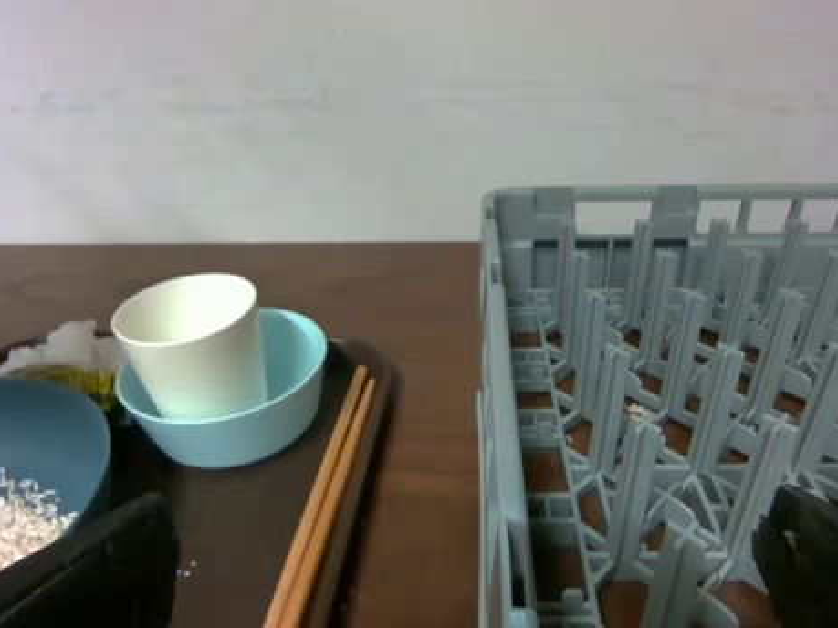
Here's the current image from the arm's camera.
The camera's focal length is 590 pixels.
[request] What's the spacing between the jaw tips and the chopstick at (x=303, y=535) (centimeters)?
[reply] 22.2
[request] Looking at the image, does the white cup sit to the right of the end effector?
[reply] no
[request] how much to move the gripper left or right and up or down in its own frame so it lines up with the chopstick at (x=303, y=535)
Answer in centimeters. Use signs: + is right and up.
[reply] (-7.7, -14.4)
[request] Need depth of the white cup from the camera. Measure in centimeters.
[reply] 34.2
